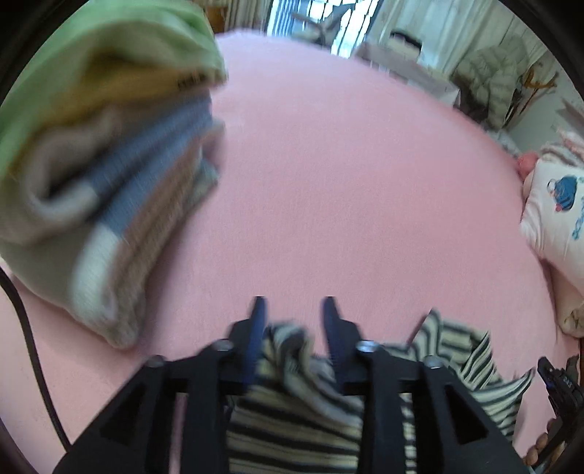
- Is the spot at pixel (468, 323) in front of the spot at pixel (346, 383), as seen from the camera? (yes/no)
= No.
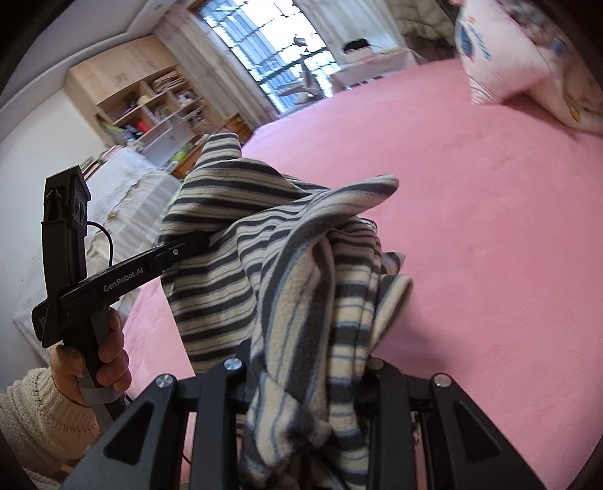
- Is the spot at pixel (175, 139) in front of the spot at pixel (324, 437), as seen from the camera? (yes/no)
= No.
